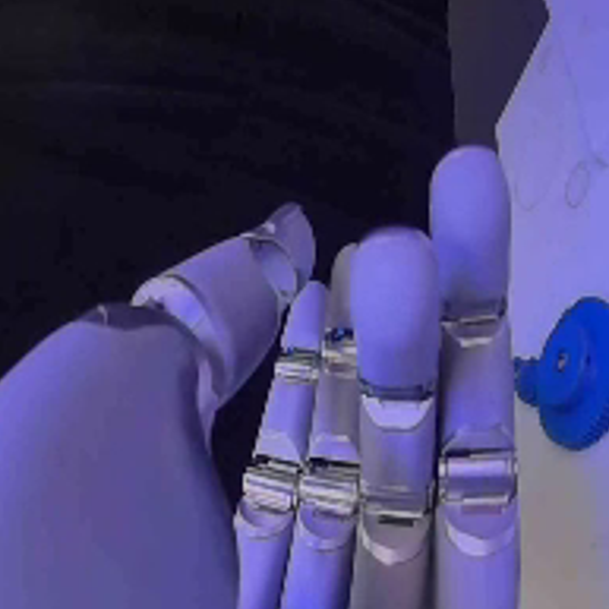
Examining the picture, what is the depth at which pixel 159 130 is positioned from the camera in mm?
666

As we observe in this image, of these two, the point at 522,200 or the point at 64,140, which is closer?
the point at 522,200

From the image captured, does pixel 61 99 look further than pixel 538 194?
Yes

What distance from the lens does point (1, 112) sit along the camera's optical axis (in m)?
0.718

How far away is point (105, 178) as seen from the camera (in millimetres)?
627

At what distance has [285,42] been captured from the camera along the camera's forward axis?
759mm

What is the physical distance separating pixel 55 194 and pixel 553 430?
0.699 metres

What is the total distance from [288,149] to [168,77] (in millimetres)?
270

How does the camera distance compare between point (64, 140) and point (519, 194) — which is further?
point (64, 140)

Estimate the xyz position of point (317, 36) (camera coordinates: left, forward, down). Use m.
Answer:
(-0.040, 0.768, -0.401)

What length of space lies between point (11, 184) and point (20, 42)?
17.01 inches

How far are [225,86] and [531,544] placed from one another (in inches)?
27.19

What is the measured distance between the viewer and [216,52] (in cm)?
75.3

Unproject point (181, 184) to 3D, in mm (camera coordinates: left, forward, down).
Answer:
(178, 620, -147)

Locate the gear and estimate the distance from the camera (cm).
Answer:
[572,370], 18.6 cm

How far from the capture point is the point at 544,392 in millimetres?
202

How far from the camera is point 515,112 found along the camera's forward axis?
35.6cm

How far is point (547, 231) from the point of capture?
270 millimetres
